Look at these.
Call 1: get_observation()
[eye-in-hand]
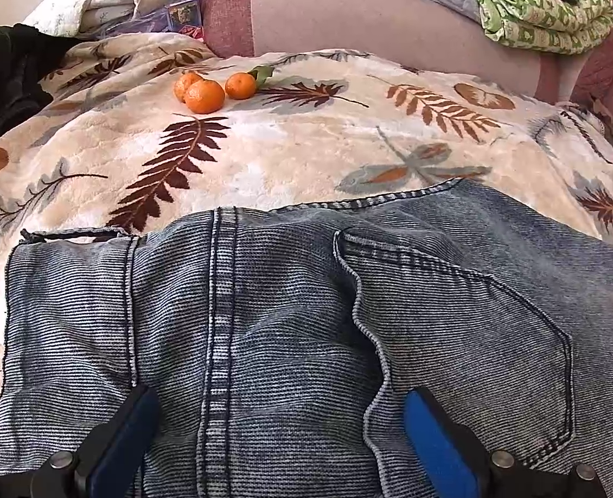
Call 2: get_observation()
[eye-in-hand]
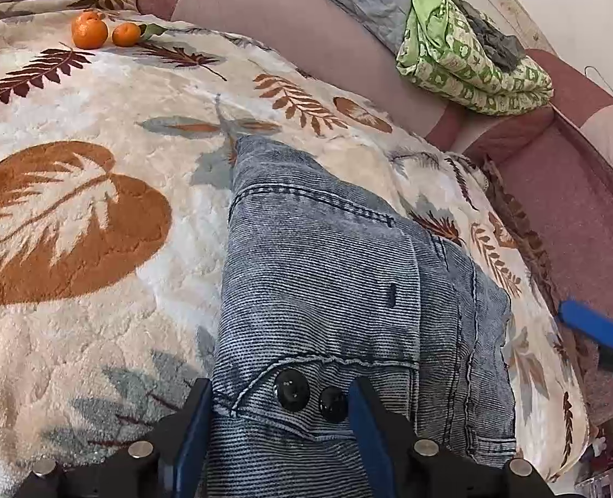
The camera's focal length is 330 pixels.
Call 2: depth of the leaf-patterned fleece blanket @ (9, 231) approx. 10.7 centimeters
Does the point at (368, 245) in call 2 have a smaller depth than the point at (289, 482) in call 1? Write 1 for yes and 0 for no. 0
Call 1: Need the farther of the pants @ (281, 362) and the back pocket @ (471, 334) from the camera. the back pocket
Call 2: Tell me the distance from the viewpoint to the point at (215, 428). approx. 9.6 centimeters
